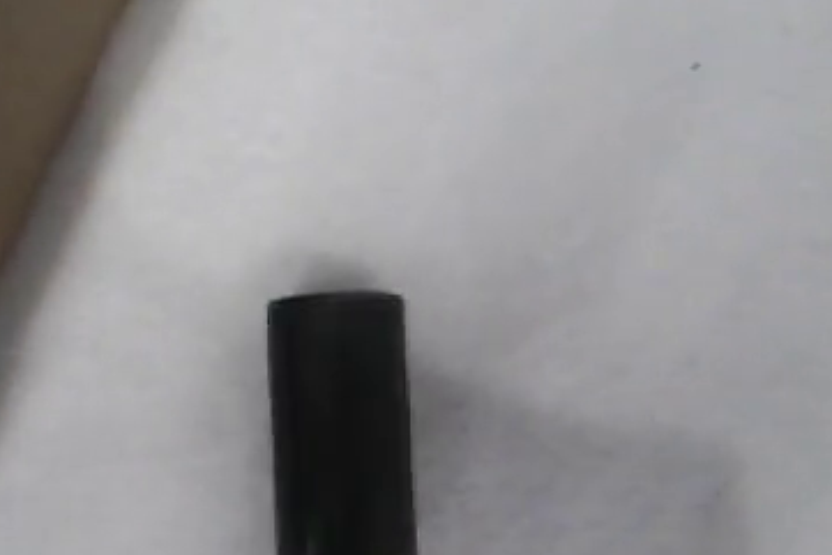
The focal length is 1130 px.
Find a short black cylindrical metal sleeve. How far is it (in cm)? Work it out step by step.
Pixel: (335, 346)
Endpoints: (273, 435), (409, 427)
Apparent span = sqrt((409 - 273)**2 + (435 - 427)**2) = 136 px
Physical span ~ 1.7 cm
Depth = focal length * physical span / apparent span = 1130 * 1.7 / 136 = 14.1 cm
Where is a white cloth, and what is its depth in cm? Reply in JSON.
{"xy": [683, 127], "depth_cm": 16.0}
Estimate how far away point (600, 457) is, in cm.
15.6
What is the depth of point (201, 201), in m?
0.156
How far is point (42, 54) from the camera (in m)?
0.137
